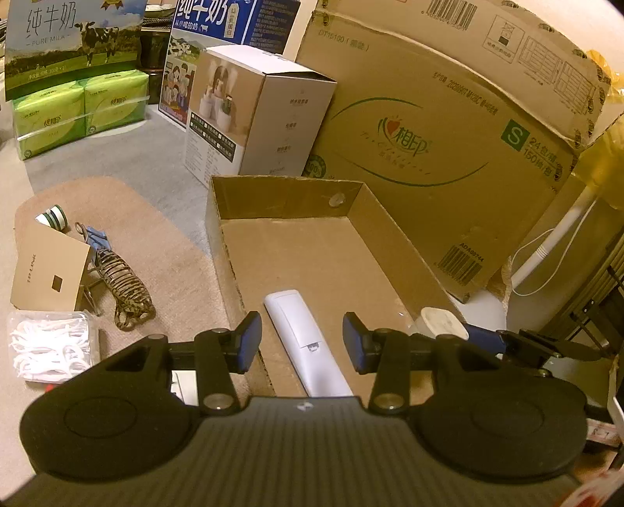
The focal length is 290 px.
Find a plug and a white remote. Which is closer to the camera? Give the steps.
Plug: pixel (443, 324), depth: about 20.0 cm
White remote: pixel (304, 339), depth: about 25.0 cm
Depths: 20.0 < 25.0
Answer: plug
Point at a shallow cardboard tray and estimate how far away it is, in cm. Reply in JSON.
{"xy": [374, 218], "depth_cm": 37.8}
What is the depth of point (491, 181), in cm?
29.0
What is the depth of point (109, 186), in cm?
32.1
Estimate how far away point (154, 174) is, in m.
0.367
